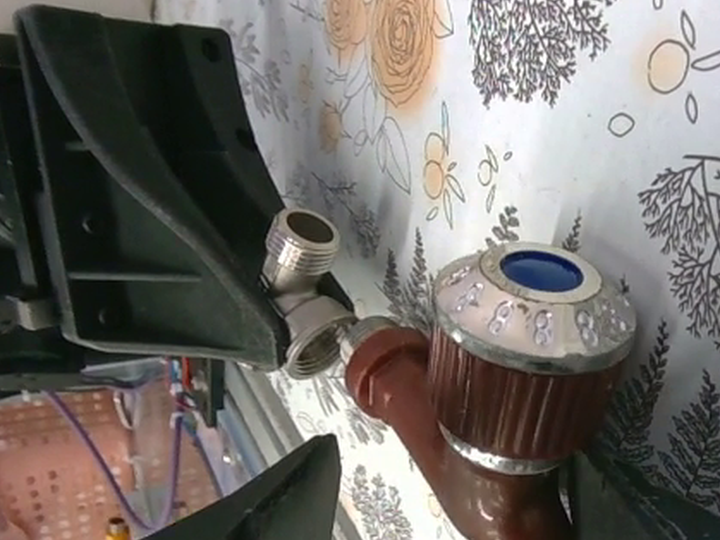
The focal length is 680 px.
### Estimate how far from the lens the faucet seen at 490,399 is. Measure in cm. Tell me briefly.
12.5 centimetres, roughly.

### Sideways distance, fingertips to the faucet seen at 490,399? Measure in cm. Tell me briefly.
Approximately 0.7 centimetres to the right.

